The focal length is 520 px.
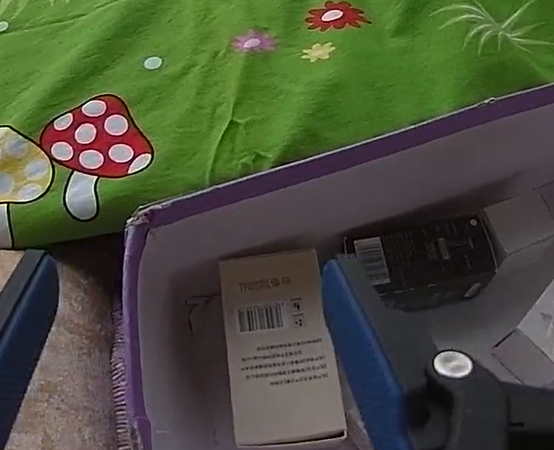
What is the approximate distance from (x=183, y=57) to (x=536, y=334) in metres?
0.243

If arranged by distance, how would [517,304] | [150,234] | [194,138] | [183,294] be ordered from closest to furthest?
[150,234] < [194,138] < [183,294] < [517,304]

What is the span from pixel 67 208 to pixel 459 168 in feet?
0.652

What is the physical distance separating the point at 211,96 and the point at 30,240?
11.2cm

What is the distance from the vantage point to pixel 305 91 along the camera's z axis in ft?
0.804

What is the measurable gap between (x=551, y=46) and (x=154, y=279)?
248mm

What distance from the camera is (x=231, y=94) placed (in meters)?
0.249

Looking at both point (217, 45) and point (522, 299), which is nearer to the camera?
point (217, 45)

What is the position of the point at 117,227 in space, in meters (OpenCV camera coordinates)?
(-0.071, 0.002, 0.227)

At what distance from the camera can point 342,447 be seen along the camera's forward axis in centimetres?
26.1

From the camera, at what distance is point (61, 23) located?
0.289 meters

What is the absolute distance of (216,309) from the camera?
294 mm

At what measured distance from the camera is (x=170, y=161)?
0.757 ft

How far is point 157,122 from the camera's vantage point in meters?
0.244

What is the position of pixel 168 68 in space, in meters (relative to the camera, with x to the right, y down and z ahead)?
(-0.057, -0.082, 0.262)

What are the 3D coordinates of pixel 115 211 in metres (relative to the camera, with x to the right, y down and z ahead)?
(-0.071, -0.005, 0.223)

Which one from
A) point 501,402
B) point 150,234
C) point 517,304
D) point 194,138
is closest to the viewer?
point 501,402

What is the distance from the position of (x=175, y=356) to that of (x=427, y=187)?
155mm

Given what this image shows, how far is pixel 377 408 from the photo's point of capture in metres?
0.086

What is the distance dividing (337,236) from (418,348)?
0.197 m

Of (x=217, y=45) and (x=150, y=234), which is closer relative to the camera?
(x=150, y=234)

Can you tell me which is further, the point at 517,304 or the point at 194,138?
the point at 517,304

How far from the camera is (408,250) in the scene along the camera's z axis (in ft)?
0.917
